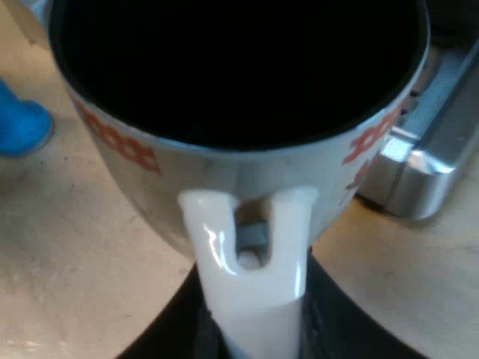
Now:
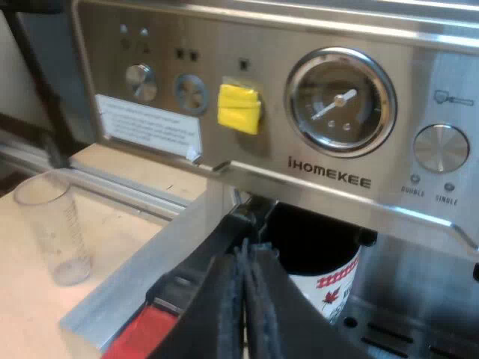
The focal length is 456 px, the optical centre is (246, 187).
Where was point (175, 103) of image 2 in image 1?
out of view
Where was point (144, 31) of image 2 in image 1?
out of view
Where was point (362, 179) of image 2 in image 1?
out of view
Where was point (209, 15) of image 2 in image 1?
out of view
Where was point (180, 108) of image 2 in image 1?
out of view
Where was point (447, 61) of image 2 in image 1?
out of view
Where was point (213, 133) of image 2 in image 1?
out of view
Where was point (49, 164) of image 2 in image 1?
out of view
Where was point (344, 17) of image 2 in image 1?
out of view
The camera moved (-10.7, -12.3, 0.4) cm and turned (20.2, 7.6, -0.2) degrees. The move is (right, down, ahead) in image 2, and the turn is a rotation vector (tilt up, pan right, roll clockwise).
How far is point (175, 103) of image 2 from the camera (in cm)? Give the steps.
Match in image 1: out of view, so can't triangulate
Depth: about 23.8 cm
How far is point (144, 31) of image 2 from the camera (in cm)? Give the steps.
Match in image 1: out of view, so can't triangulate
Depth: about 22.5 cm
